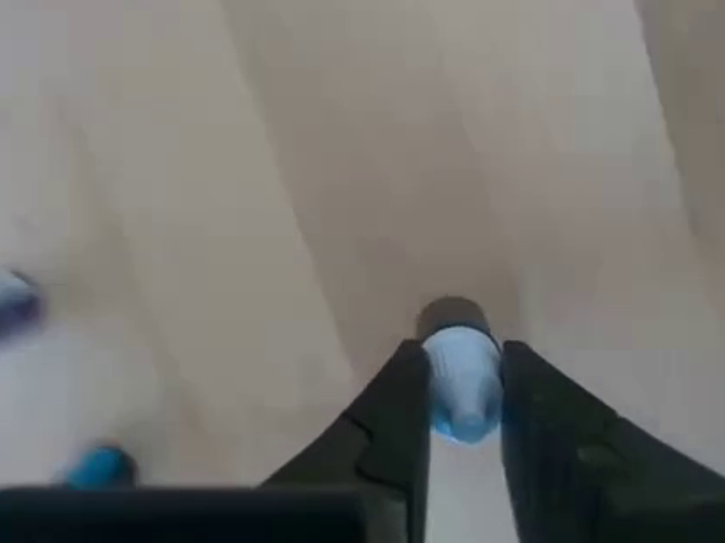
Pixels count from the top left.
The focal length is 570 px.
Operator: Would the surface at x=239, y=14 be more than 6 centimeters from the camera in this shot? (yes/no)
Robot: Yes.
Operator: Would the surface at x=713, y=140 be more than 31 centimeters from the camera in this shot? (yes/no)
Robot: No.
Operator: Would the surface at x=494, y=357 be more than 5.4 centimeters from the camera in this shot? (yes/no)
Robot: Yes.
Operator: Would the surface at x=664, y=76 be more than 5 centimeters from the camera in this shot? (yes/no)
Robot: Yes.
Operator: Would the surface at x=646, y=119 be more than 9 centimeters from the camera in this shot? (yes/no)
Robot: Yes.
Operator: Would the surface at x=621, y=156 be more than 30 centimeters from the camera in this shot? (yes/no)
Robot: No.
